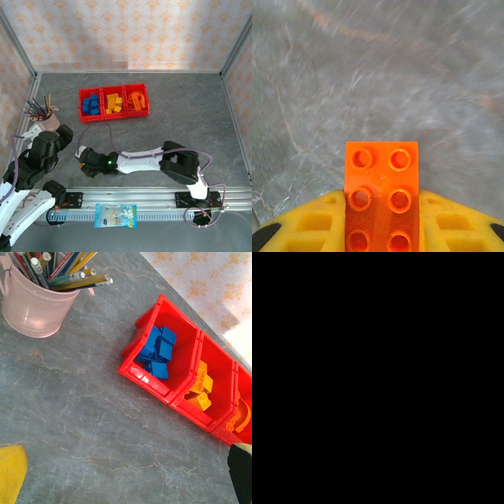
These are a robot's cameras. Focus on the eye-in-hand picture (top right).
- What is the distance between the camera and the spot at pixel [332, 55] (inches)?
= 7.0
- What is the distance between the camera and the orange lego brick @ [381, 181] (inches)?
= 3.3
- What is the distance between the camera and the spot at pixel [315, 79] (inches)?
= 6.9
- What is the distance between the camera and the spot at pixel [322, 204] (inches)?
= 3.0
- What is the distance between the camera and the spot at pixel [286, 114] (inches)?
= 6.7
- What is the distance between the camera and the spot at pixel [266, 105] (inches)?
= 6.9
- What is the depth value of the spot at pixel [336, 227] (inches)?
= 2.5
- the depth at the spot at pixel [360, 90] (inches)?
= 6.5
